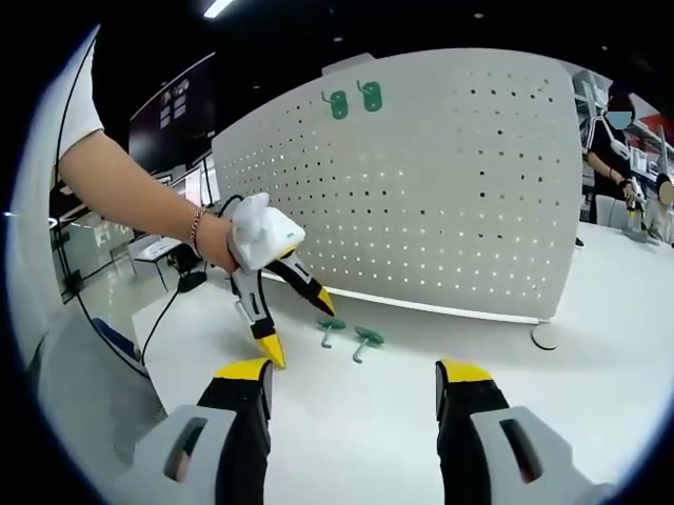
A string stretched from the point at column 483, row 160 to the point at column 502, row 249 would measure 0.114 metres.
In this photo, of the point at column 498, row 294 and the point at column 384, row 394, the more distant one is the point at column 498, row 294.
The camera depth at the point at column 415, row 328 is 0.295 metres.
The point at column 483, row 160 sits 0.208 metres from the camera.
The z-distance from the camera to the point at column 533, row 249 is 0.213 metres.
From the lens, the point at column 502, row 249 is about 0.237 metres away.
The straight-line distance between the point at column 498, row 294 and the point at column 384, row 394 is 0.203 metres.
